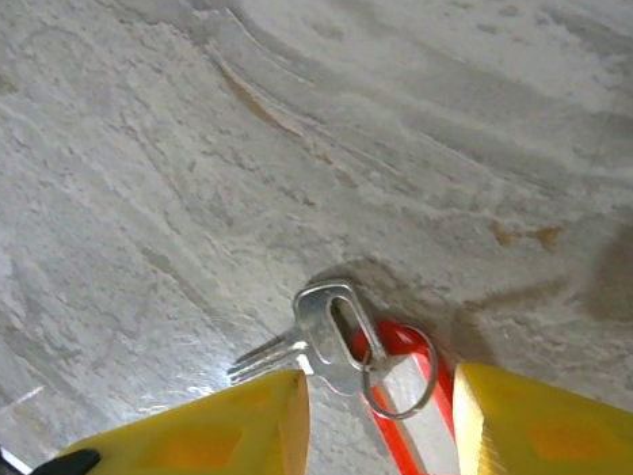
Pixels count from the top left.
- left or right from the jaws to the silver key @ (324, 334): left
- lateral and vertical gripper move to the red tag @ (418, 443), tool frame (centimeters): 0.8 right and 2.7 down
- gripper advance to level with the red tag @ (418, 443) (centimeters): 1.1
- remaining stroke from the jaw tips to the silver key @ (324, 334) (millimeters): 24
